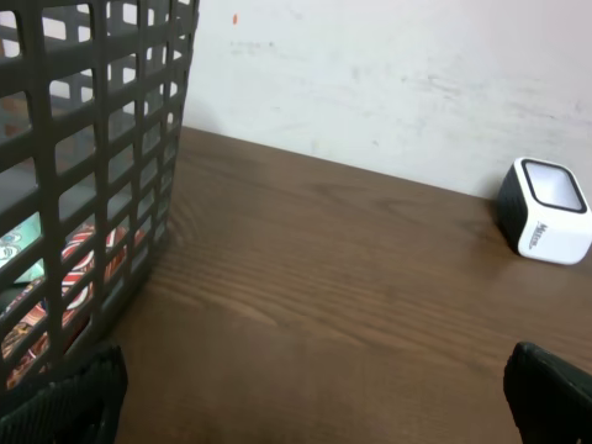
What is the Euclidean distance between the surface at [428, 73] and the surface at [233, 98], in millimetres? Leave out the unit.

278

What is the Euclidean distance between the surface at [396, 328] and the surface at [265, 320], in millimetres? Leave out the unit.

112

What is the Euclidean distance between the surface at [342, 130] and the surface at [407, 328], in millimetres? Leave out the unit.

338

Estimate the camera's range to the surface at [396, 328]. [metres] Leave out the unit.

0.339

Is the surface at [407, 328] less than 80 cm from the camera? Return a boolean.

true

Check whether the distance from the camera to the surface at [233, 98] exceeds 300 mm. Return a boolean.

true

